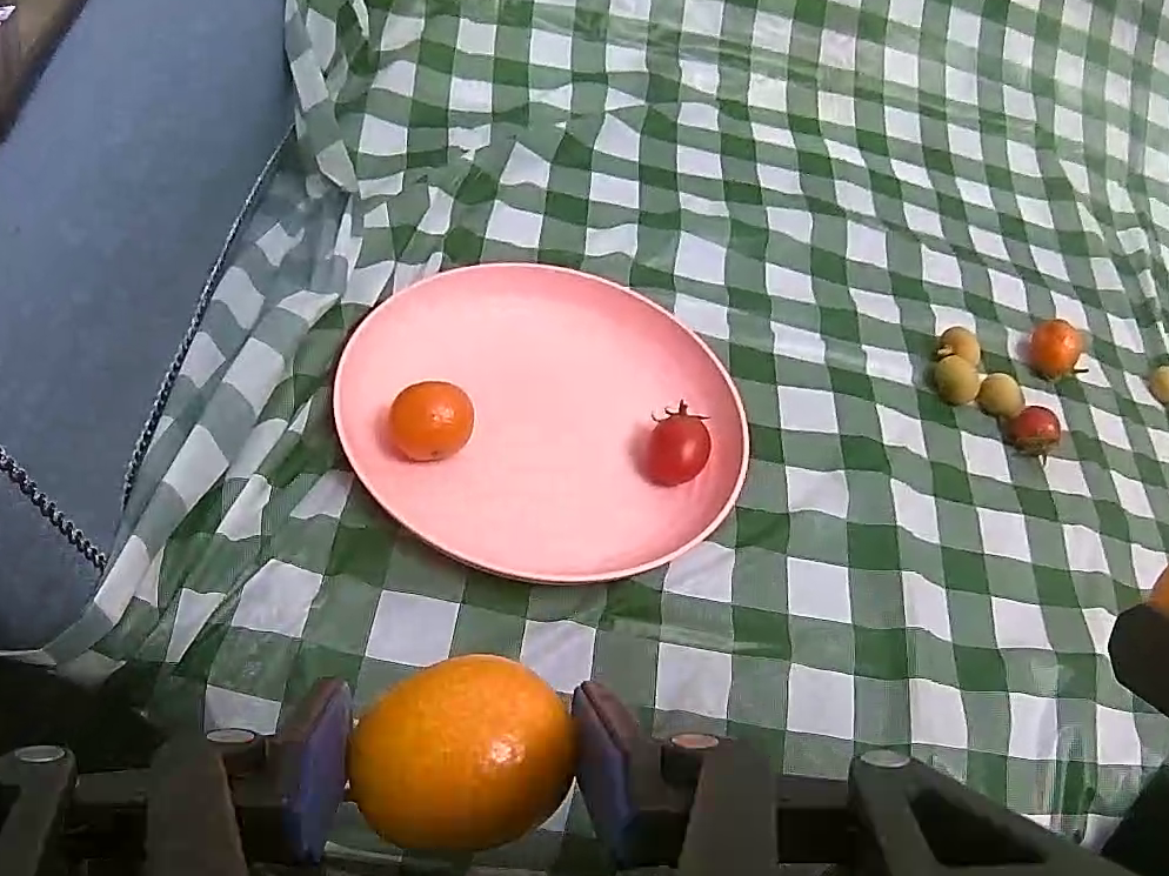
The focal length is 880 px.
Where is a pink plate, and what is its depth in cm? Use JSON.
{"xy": [563, 362], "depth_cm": 45.0}
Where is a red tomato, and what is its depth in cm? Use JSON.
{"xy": [681, 442], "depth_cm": 40.0}
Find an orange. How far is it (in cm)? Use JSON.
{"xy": [460, 756], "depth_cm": 12.0}
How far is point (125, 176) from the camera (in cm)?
32.9
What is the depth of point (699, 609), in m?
0.38
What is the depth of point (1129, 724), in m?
0.34
